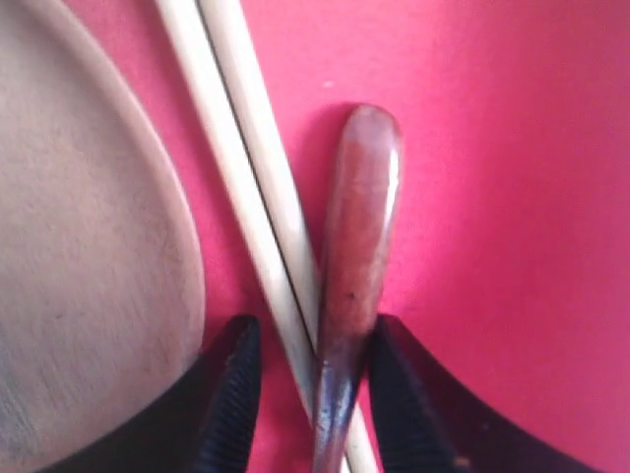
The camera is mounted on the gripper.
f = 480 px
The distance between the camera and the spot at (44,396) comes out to 5 inches.
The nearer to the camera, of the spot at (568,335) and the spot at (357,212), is the spot at (357,212).
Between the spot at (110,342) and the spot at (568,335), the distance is 4 inches.
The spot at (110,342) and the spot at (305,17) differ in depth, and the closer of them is the spot at (305,17).
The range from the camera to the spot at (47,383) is 5 inches.
